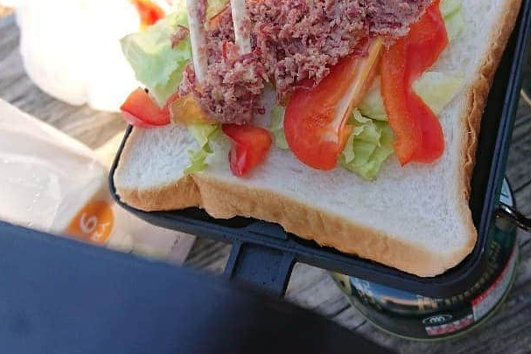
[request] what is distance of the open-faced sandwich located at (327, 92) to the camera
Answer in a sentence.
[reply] The depth of the open-faced sandwich located at (327, 92) is 311 mm.
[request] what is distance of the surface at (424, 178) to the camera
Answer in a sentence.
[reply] The depth of the surface at (424, 178) is 319 mm.
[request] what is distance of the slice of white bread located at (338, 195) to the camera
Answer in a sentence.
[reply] The depth of the slice of white bread located at (338, 195) is 321 mm.
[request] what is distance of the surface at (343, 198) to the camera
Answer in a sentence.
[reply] The depth of the surface at (343, 198) is 320 mm.
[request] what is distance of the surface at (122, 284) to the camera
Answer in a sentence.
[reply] The depth of the surface at (122, 284) is 194 mm.
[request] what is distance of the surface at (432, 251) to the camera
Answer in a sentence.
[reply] The depth of the surface at (432, 251) is 301 mm.
